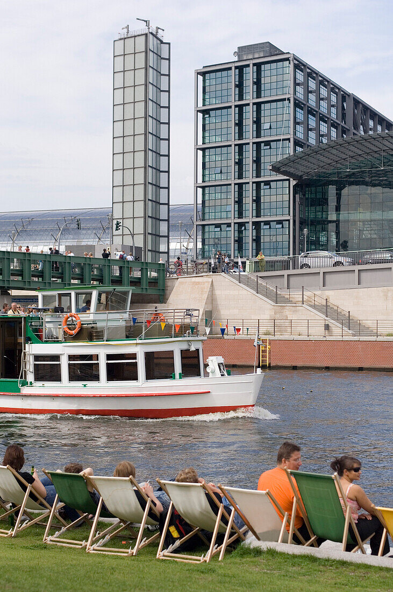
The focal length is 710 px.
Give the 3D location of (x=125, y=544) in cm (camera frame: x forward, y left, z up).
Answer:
(934, 93, -326)

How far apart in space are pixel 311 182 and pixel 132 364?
55139 millimetres

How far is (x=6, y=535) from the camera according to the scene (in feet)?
32.2

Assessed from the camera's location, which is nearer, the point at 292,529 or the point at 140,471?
the point at 292,529

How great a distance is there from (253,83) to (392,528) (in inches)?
2983

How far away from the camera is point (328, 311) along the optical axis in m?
56.2

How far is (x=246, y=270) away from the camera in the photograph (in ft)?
213

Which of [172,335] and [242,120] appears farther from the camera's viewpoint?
[242,120]

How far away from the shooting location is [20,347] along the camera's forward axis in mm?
26188

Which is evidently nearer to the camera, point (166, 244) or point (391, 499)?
point (391, 499)

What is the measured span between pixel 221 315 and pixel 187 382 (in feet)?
125

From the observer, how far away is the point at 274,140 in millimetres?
77625

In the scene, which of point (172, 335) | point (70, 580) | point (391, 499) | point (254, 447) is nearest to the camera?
point (70, 580)

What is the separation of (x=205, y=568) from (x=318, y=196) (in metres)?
71.2

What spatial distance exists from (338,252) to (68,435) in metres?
57.0

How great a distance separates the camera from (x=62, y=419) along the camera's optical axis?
25188 millimetres

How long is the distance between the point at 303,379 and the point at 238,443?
19521 mm

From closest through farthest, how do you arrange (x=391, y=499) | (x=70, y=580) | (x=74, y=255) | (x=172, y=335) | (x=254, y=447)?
1. (x=70, y=580)
2. (x=391, y=499)
3. (x=254, y=447)
4. (x=172, y=335)
5. (x=74, y=255)

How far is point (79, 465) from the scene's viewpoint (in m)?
10.1

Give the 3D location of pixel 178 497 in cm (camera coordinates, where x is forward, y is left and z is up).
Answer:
(888, 23, -251)

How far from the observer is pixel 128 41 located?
69.2 meters

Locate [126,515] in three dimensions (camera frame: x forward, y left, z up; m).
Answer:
(9.38, 0.92, -2.89)

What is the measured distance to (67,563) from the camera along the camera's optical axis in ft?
26.7
